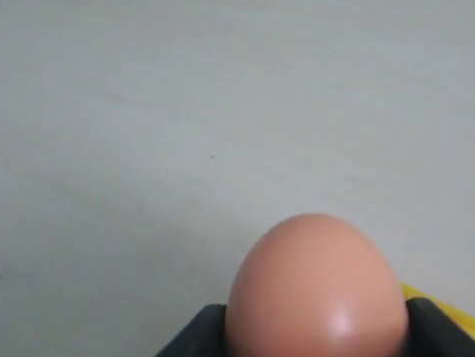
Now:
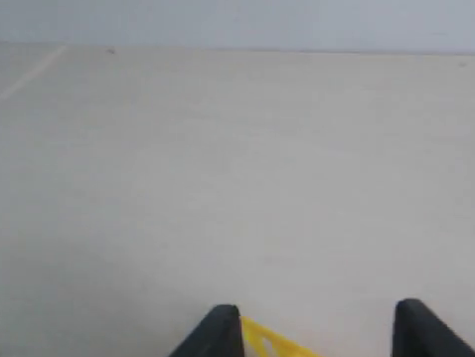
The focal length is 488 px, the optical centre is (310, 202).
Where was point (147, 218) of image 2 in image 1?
[173, 113]
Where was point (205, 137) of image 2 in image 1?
[247, 19]
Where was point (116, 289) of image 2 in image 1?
[134, 199]
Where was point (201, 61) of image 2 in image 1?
out of view
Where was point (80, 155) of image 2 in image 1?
[83, 36]
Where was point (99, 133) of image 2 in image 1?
[107, 12]
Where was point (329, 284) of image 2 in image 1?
[440, 209]
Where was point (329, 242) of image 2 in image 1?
[435, 153]
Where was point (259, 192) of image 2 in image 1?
[327, 86]
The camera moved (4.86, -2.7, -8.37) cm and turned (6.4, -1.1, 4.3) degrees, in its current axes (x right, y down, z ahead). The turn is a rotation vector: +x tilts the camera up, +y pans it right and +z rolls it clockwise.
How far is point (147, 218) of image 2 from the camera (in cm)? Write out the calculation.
In image 1: (173, 113)
Lens distortion: small
With the camera's turn undone = (173, 113) rotated by (-6.4, 1.1, -4.3) degrees = (181, 179)
Shift in y = 179 - 218 = -39 px
Pixels from centre = 179 - 202 = -23 px
Depth = (focal length × move down - pixels from centre × move ahead) / shift = (488 × (-2.7) - (-23) × (-8.37)) / (-39) = (-1317.6 - 192.51) / (-39) = -1510.11 / (-39) = 38.7 cm
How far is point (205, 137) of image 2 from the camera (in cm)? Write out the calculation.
In image 1: (247, 19)
Lens distortion: small
With the camera's turn undone = (247, 19) rotated by (-6.4, 1.1, -4.3) degrees = (247, 84)
Shift in y = 84 - 137 = -53 px
Pixels from centre = 84 - 202 = -118 px
Depth = (focal length × move down - pixels from centre × move ahead) / shift = (488 × (-2.7) - (-118) × (-8.37)) / (-53) = (-1317.6 - 987.66) / (-53) = -2305.26 / (-53) = 43.5 cm
